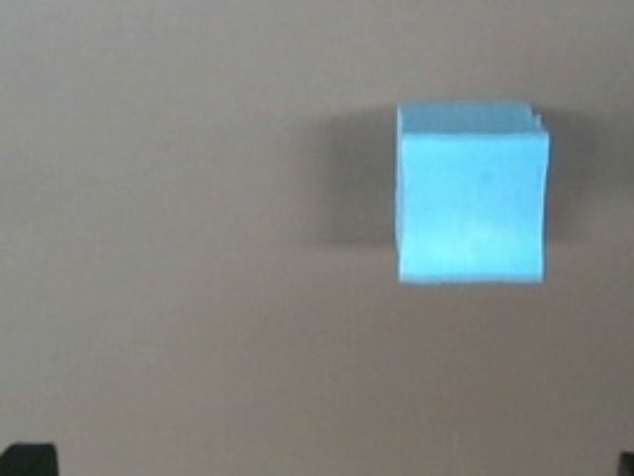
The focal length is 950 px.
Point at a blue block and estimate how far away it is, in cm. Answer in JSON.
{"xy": [469, 157], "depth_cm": 37.4}
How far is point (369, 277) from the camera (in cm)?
44.8
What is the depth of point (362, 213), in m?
0.44
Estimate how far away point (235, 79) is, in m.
0.42
